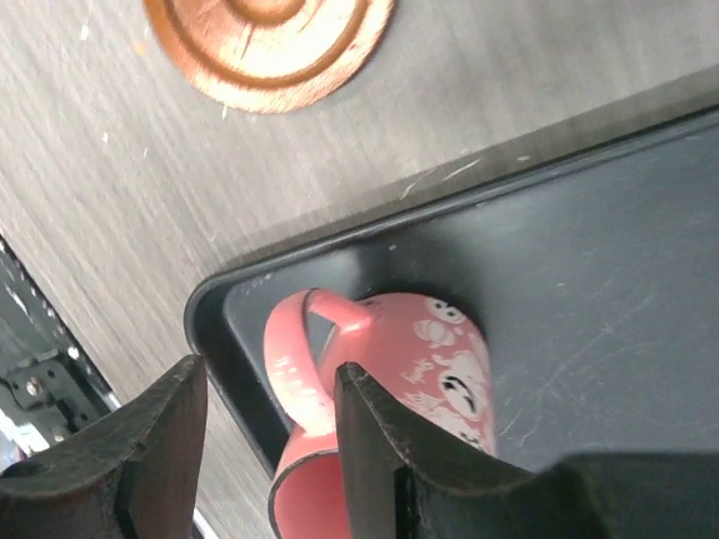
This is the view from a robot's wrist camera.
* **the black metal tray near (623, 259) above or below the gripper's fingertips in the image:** above
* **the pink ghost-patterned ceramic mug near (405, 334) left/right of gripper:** right
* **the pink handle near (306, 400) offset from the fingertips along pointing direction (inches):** 0.5
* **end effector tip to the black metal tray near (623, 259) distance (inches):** 7.4
